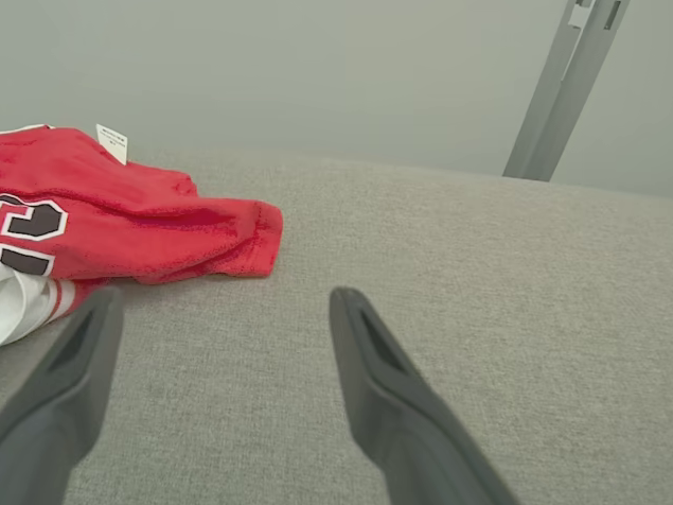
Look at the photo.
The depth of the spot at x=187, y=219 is 30.1 centimeters.
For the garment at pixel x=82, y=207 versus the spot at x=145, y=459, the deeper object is the garment at pixel x=82, y=207.
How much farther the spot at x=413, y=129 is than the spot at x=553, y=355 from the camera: 51.5 centimeters.
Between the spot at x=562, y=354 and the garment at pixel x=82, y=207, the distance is 27.6 centimeters.
